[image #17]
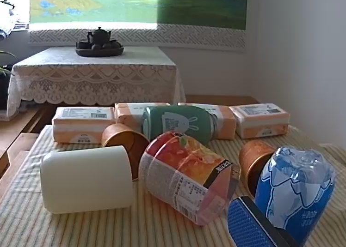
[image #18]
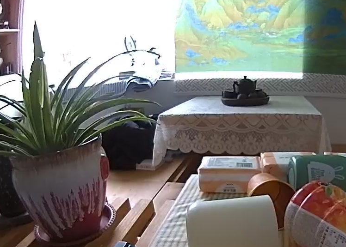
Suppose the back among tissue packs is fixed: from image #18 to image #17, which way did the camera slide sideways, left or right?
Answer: right
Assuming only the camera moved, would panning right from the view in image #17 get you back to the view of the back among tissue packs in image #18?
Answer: no
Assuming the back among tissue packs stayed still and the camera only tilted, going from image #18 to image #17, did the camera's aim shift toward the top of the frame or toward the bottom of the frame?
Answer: toward the bottom of the frame
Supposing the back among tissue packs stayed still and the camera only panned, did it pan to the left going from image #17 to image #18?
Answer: yes
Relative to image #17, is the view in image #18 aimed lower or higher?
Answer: higher
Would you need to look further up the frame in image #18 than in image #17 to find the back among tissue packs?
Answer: no
